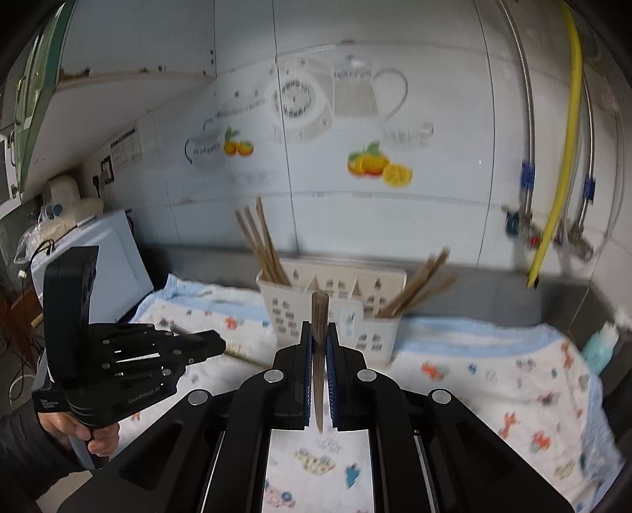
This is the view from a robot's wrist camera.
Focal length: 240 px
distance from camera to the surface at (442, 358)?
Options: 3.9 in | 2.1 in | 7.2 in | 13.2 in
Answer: 13.2 in
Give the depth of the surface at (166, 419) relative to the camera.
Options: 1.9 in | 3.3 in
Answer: 1.9 in
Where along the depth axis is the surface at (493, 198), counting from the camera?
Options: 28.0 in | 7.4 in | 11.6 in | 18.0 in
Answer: 11.6 in
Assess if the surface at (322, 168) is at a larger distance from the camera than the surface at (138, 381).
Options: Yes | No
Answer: Yes
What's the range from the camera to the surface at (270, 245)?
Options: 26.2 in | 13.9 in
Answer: 13.9 in
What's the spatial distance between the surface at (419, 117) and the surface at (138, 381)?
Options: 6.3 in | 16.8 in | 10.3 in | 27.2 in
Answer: 16.8 in
